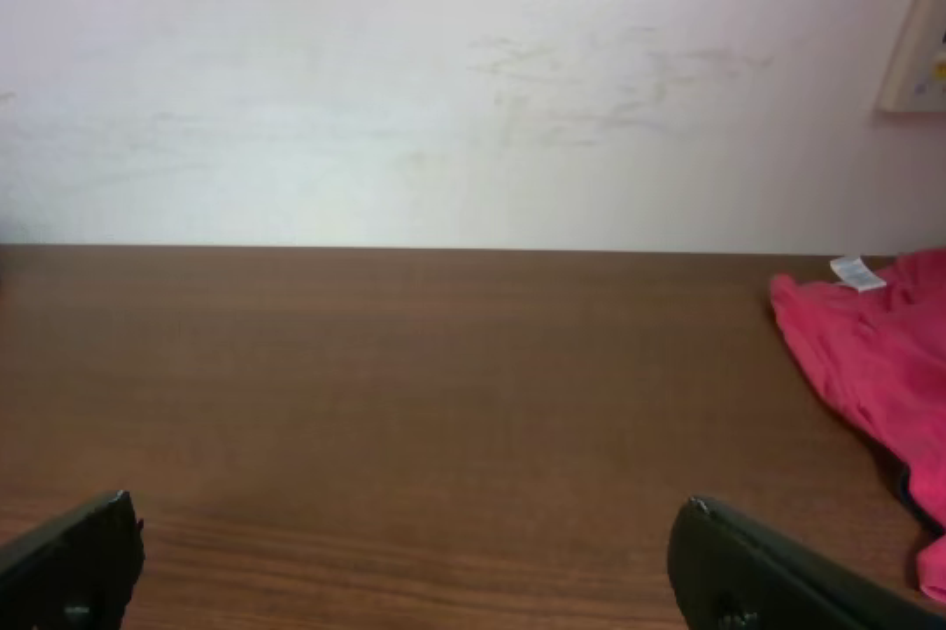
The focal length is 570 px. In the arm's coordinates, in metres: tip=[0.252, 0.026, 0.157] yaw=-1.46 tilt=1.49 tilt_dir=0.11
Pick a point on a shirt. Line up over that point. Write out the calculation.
Shirt: pixel (892, 366)
Where the gripper would land: below the picture
Gap right in the picture ≈ 0.327 m
Gap up in the picture ≈ 0.257 m
Picture right, in the arm's axes = (cos(yaw), sin(yaw)) = (cos(-1.46), sin(-1.46)) = (0.111, -0.994)
Picture up, in the arm's axes = (-sin(yaw), cos(yaw)) = (0.994, 0.111)
Move = gap right × picture right + gap up × picture up = 0.327 × (0.111, -0.994) + 0.257 × (0.994, 0.111) = (0.292, -0.297) m
Target = tip + move = (0.252, 0.026) + (0.292, -0.297) = (0.544, -0.271) m
Distance to move = √(0.292² + (-0.297)²) = 0.417 m
Lined up already (within 0.02 m)? 0.417 ≥ 0.02, so no
